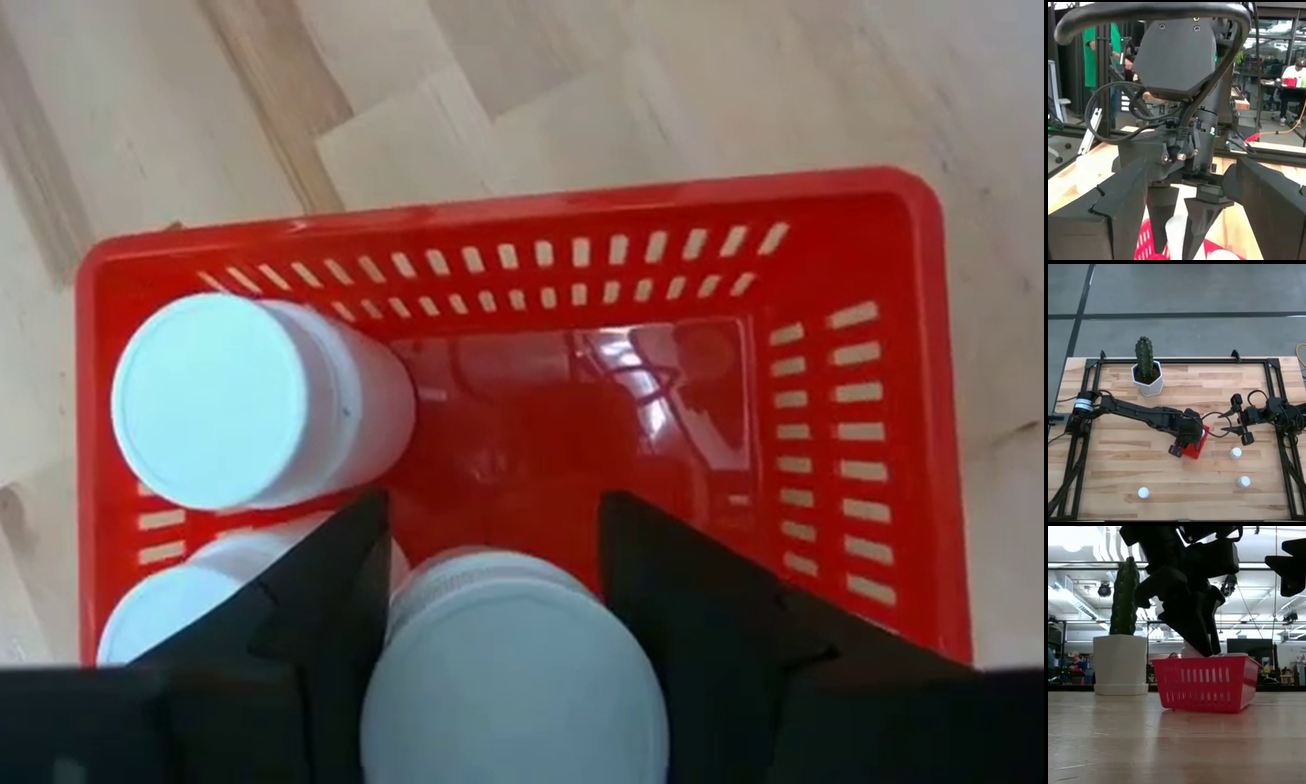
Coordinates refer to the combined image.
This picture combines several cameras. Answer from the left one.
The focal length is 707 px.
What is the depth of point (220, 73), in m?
0.198
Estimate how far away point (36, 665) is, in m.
0.202
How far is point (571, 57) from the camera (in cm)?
18.1
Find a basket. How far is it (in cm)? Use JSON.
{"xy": [862, 436], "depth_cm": 12.8}
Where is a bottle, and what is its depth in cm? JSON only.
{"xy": [516, 675], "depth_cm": 7.5}
